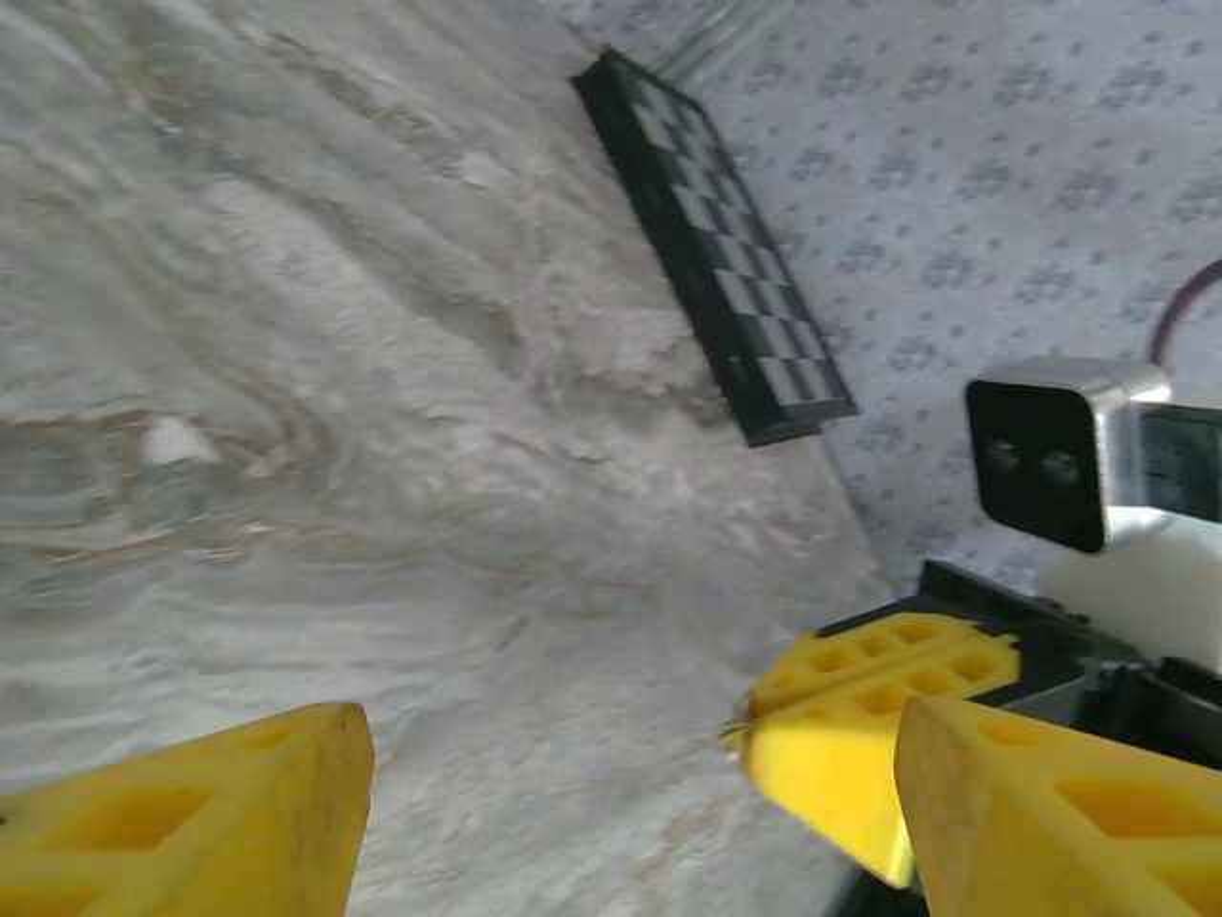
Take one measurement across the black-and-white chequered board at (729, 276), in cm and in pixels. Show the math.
Actual size ≈ 35.8 cm
Opposite edges: (618, 54), (807, 432)
Apparent size = √((807 - 618)² + (432 - 54)²) = 423 px
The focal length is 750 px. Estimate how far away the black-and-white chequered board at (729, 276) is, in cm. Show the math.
Depth = focal length × actual size / apparent size = 750 × 35.8 / 423 = 63.5 cm
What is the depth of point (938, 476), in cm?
73.2
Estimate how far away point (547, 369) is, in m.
0.42
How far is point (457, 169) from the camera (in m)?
0.44
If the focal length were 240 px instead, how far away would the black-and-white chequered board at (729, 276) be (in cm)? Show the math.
Depth = focal length × actual size / apparent size = 240 × 35.8 / 423 = 20.3 cm
